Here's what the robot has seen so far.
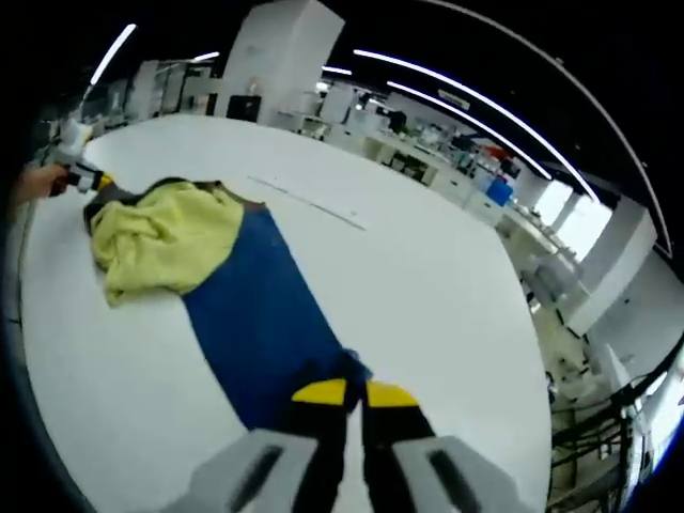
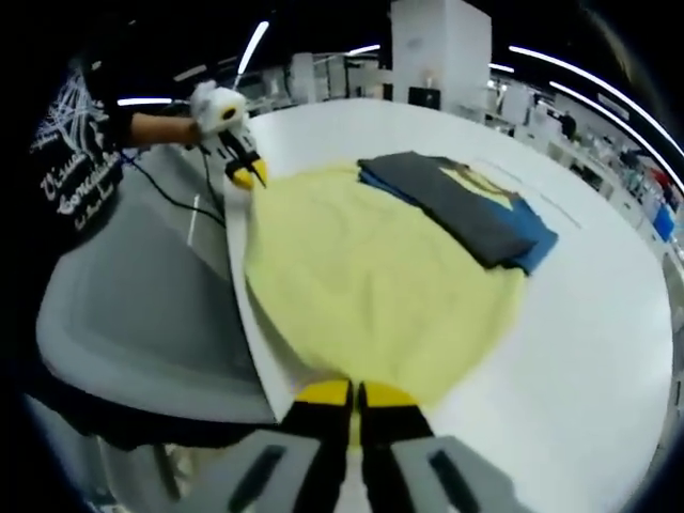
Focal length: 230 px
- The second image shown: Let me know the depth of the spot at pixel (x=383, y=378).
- Estimated at 11.9 cm.
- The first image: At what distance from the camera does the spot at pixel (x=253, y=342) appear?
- Maybe 18.7 cm.
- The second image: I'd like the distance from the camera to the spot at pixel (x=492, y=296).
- The camera is 16.4 cm from the spot at pixel (x=492, y=296).
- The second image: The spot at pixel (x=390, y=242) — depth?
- 21.2 cm from the camera.
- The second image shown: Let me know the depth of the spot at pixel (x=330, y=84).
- Depth: 425.5 cm.
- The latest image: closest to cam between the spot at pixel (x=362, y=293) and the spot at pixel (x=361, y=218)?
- The spot at pixel (x=362, y=293) is the nearer one.
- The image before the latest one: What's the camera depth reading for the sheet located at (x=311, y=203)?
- Roughly 41.7 cm from the viewpoint.
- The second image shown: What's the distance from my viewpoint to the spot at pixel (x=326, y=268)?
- It's roughly 19.2 cm from the lens.
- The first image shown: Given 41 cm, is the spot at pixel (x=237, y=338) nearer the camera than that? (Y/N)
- Y
